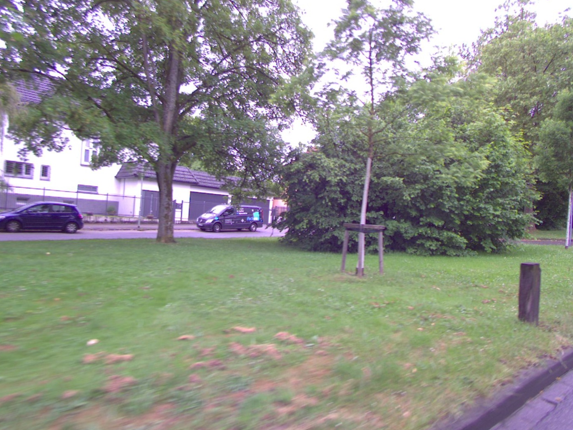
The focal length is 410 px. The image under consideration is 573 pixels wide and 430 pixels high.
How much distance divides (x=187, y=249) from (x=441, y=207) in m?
9.38

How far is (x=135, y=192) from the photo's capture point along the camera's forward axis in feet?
104

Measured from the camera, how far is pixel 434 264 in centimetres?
1107

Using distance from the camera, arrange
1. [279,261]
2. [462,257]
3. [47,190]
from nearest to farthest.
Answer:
[279,261], [462,257], [47,190]

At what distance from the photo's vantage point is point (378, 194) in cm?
1566

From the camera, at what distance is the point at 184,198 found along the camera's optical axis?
1361 inches

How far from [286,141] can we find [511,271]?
31.9 feet

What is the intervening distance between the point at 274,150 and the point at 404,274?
28.6 feet

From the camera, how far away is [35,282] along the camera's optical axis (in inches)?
248

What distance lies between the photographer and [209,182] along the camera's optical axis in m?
37.8

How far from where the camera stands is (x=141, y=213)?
105ft

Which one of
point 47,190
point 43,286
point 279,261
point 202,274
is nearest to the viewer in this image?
point 43,286

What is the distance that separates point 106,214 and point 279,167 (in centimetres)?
1456

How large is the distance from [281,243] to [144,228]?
1185 cm

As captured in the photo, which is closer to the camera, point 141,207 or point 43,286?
point 43,286

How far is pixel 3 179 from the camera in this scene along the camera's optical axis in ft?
92.8

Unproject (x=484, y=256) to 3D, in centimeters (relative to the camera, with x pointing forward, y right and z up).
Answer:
(1367, 659, -134)

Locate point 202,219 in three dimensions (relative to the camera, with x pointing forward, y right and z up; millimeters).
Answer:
(27974, -5755, -279)

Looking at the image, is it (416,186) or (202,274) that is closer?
(202,274)

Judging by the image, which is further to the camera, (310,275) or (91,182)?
(91,182)

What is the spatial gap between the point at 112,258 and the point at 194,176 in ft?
86.0

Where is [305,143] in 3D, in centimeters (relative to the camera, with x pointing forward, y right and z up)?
(1784, 83, 300)

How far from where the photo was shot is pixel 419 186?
13.7 m
